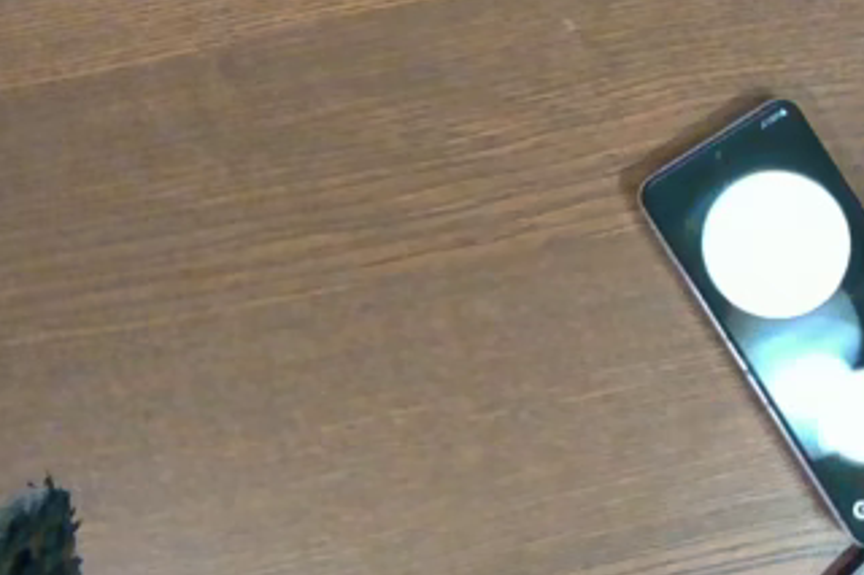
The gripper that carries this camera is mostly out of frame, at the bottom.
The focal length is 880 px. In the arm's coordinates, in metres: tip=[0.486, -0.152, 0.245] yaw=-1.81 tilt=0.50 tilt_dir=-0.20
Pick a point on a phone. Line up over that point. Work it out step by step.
Phone: pixel (760, 222)
Going straight down, the gripper lands at: (503, 354)
Offset right in the picture ≈ 0.097 m
Offset up in the picture ≈ 0.053 m
Picture right, in the arm's axes = (cos(yaw), sin(yaw)) = (cos(-1.81), sin(-1.81)) = (-0.237, -0.972)
Picture up, in the arm's axes = (-sin(yaw), cos(yaw)) = (0.972, -0.237)
Move = offset right × picture right + offset up × picture up = 0.097 × (-0.237, -0.972) + 0.053 × (0.972, -0.237) = (0.029, -0.107) m
Goal = tip + move = (0.486, -0.152) + (0.029, -0.107) = (0.515, -0.259) m
Distance to move = √(0.029² + (-0.107)²) = 0.111 m
Lined up before moving (within 0.02 m)? 0.111 ≥ 0.02, so no
